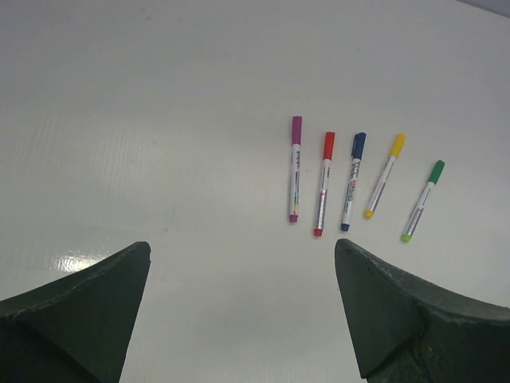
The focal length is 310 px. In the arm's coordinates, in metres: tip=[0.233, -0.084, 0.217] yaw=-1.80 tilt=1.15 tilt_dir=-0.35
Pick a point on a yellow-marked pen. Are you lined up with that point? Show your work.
Yellow-marked pen: pixel (401, 139)
Going straight down, the gripper lands at: (202, 271)
Gap right in the image ~ 0.272 m
Gap up in the image ~ 0.186 m
Image right, in the arm's axes = (cos(yaw), sin(yaw)) = (cos(-1.80), sin(-1.80)) = (-0.227, -0.974)
Image up, in the arm's axes = (-sin(yaw), cos(yaw)) = (0.974, -0.227)
Move = gap right * image right + gap up * image up = 0.272 * (-0.227, -0.974) + 0.186 * (0.974, -0.227) = (0.119, -0.307) m
New position = tip + move = (0.233, -0.084) + (0.119, -0.307) = (0.352, -0.391) m
Distance to move = sqrt(0.119**2 + (-0.307)**2) = 0.329 m
Lined up (within 0.02 m)? 0.329 >= 0.02, so no
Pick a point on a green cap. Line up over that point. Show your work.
Green cap: pixel (434, 175)
Going straight down, the gripper lands at: (202, 271)
Gap right in the image ~ 0.326 m
Gap up in the image ~ 0.137 m
Image right, in the arm's axes = (cos(yaw), sin(yaw)) = (cos(-1.80), sin(-1.80)) = (-0.227, -0.974)
Image up, in the arm's axes = (-sin(yaw), cos(yaw)) = (0.974, -0.227)
Move = gap right * image right + gap up * image up = 0.326 * (-0.227, -0.974) + 0.137 * (0.974, -0.227) = (0.059, -0.349) m
New position = tip + move = (0.233, -0.084) + (0.059, -0.349) = (0.292, -0.433) m
Distance to move = sqrt(0.059**2 + (-0.349)**2) = 0.354 m
Lined up before moving (within 0.02 m)? 0.354 >= 0.02, so no
